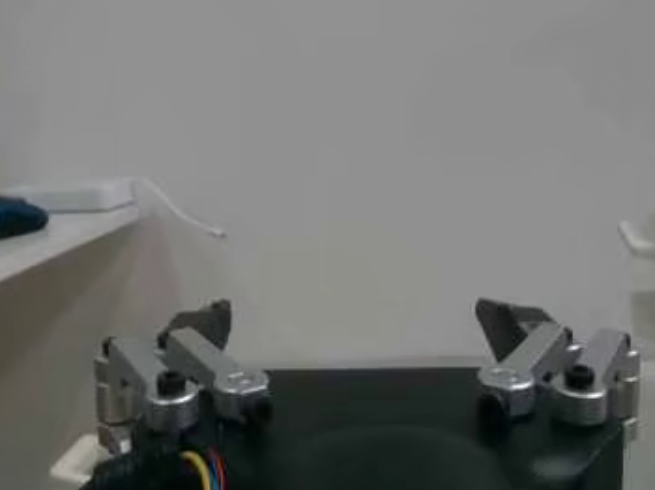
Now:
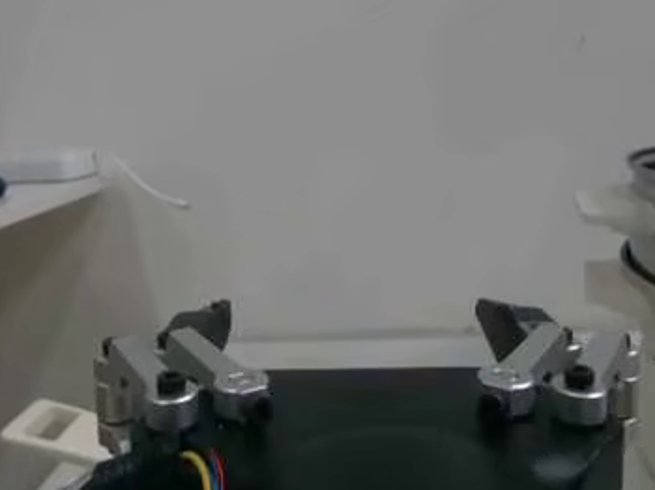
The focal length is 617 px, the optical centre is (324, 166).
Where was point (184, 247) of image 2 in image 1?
[219, 274]
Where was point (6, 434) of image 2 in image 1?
[55, 472]
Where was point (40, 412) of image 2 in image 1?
[86, 450]
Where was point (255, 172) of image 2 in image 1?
[290, 199]
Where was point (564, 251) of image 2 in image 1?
[604, 277]
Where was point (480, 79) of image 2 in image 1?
[515, 103]
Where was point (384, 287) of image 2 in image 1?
[420, 313]
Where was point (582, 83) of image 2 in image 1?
[620, 106]
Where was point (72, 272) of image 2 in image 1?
[109, 299]
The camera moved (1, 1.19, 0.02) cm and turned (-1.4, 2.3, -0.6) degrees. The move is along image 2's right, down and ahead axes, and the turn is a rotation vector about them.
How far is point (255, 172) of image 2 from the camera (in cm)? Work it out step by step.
Match in image 1: (290, 199)
Lens distortion: small
With the camera's turn undone = (290, 199) rotated by (1.4, -2.3, 0.6) degrees = (265, 183)
Disparity in y = 183 - 172 = 11 px
Pixels from centre = 183 - 166 = 17 px
Depth = (focal length × move down - pixels from centre × move ahead) / disparity = (617 × 1.19 - 17 × 0.02) / 11 = (734.23 - 0.34) / 11 = 733.89 / 11 = 66.7 cm
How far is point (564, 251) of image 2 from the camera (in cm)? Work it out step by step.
Match in image 1: (604, 277)
Lens distortion: small
With the camera's turn undone = (604, 277) rotated by (1.4, -2.3, 0.6) degrees = (573, 262)
Disparity in y = 262 - 251 = 11 px
Pixels from centre = 262 - 166 = 96 px
Depth = (focal length × move down - pixels from centre × move ahead) / disparity = (617 × 1.19 - 96 × 0.02) / 11 = (734.23 - 1.92) / 11 = 732.31 / 11 = 66.6 cm
